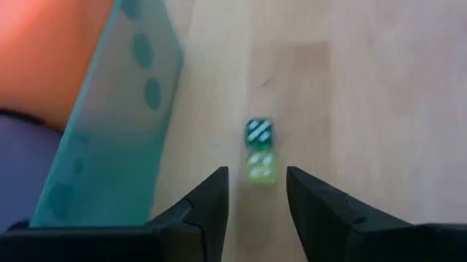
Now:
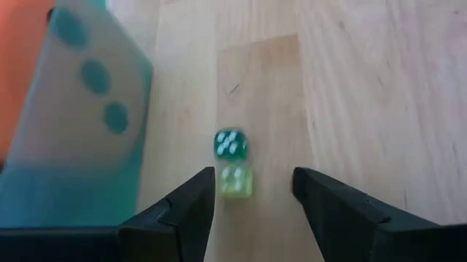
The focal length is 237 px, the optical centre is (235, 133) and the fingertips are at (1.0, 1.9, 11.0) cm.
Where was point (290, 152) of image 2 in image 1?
[314, 148]
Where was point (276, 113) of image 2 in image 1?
[303, 111]
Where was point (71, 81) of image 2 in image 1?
[125, 51]
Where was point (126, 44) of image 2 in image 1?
[167, 24]
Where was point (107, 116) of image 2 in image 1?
[147, 90]
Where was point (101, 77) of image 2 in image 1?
[146, 52]
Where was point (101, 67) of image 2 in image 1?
[149, 45]
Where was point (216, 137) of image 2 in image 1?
[248, 124]
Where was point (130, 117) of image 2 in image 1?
[162, 95]
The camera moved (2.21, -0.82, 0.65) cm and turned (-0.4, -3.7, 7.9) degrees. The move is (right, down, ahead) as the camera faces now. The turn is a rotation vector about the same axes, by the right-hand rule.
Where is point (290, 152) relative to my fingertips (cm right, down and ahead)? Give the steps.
In image 1: (314, 148)
Lens distortion: small
With the camera's turn undone = (314, 148) rotated by (0.4, 3.7, -7.9) degrees = (333, 134)
Shift in x = 333 - 290 = 43 px
Pixels from centre = 333 - 235 = 98 px
Depth = (focal length * move right - pixels from centre * move ahead) / shift = (237 * 2.21 - 98 * 0.65) / 43 = (523.77 - 63.7) / 43 = 460.07 / 43 = 10.7 cm
Right of the camera = (x - centre x) * depth / focal length = (290 - 235) * 10.7 / 237 = 2.5 cm
Down from the camera = (y - centre y) * depth / focal length = (152 - 133) * 10.7 / 237 = 0.9 cm
Offset = (right, down, depth) - fingertips = (2.5, 0.9, 10.7) - (1.0, 1.9, 11.0) = (1.5, -1.0, -0.3) cm
Between the fingers? maybe
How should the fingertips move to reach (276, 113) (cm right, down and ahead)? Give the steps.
In image 1: (303, 111)
Lens distortion: small
With the camera's turn undone = (303, 111) rotated by (0.4, 3.7, -7.9) degrees = (316, 98)
Shift in x = 316 - 276 = 40 px
Pixels from centre = 316 - 235 = 81 px
Depth = (focal length * move right - pixels from centre * move ahead) / shift = (237 * 2.21 - 81 * 0.65) / 40 = (523.77 - 52.65) / 40 = 471.12 / 40 = 11.8 cm
Right of the camera = (x - centre x) * depth / focal length = (276 - 235) * 11.8 / 237 = 2.0 cm
Down from the camera = (y - centre y) * depth / focal length = (113 - 133) * 11.8 / 237 = -1.0 cm
Offset = (right, down, depth) - fingertips = (2.0, -1.0, 11.8) - (1.0, 1.9, 11.0) = (1.0, -2.9, 0.8) cm
Between the fingers? no
